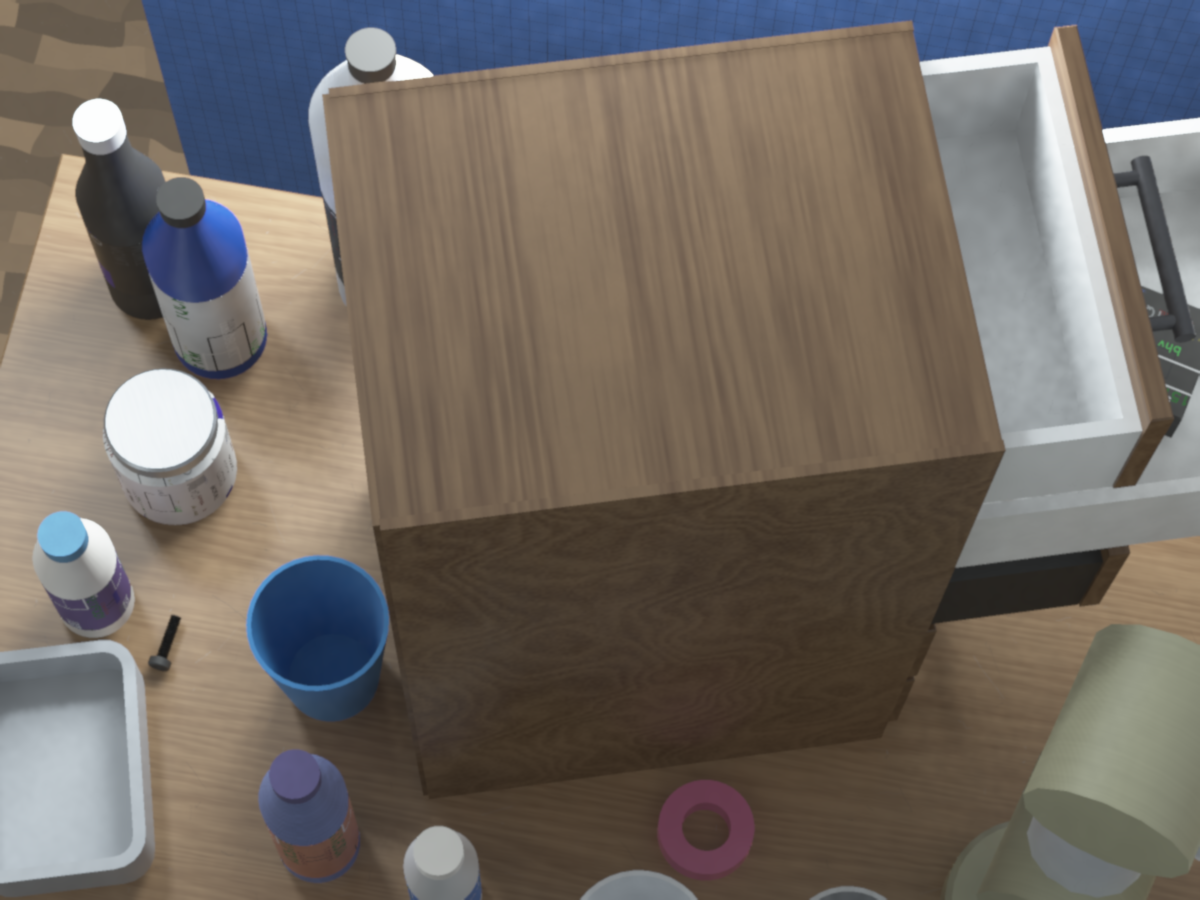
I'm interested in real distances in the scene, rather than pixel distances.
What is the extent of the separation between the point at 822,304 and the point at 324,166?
46.7 centimetres

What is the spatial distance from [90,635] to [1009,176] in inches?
27.69

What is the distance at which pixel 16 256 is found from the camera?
113.18 inches

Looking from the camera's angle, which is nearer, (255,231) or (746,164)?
(746,164)

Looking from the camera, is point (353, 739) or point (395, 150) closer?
point (395, 150)

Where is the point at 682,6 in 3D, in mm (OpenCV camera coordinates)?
(62, -331, 1911)

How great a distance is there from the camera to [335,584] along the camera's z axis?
5.414 ft

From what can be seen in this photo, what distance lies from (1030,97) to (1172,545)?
493 millimetres

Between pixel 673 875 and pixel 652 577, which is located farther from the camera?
pixel 673 875

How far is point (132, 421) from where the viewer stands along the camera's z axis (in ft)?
5.490

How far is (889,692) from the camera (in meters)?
1.600

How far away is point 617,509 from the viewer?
123.0cm

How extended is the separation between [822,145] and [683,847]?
1.799ft

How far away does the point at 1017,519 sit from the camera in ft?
4.466

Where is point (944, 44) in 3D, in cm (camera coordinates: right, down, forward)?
(25.5, -30.0, 189.5)

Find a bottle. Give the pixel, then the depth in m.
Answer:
(117, 205), 1.664 m

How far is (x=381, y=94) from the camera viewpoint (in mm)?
1300

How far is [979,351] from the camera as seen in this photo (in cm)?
125.2
